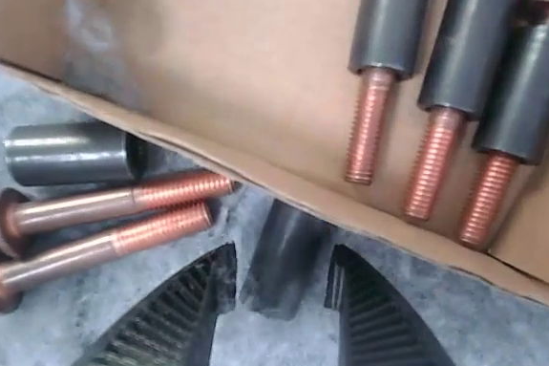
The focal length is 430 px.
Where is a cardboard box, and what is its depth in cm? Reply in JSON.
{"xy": [201, 18], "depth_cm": 13.9}
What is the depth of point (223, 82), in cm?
14.0
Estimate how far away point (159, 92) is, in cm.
14.1
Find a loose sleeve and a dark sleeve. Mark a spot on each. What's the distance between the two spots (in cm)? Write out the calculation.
Loose sleeve: pixel (70, 154), depth ≈ 13.1 cm
Dark sleeve: pixel (285, 247), depth ≈ 13.4 cm
Gap across the image ≈ 7.1 cm
Depth gap = 13.4 − 13.1 = 0.3 cm
Straight-line distance = √(gap across the image² + depth gap²) = √(7.1² + 0.3²) = 7.1 cm
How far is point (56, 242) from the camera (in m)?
0.146
